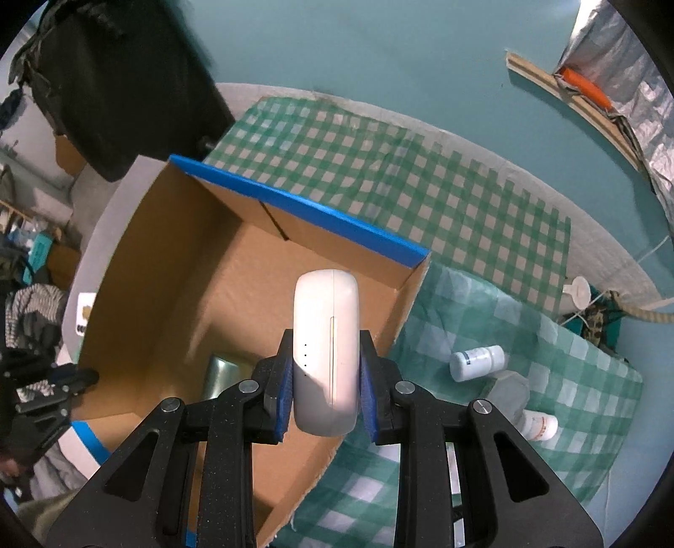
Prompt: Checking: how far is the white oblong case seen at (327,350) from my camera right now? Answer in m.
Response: 0.096 m

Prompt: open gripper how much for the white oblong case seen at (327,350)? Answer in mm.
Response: 26 mm

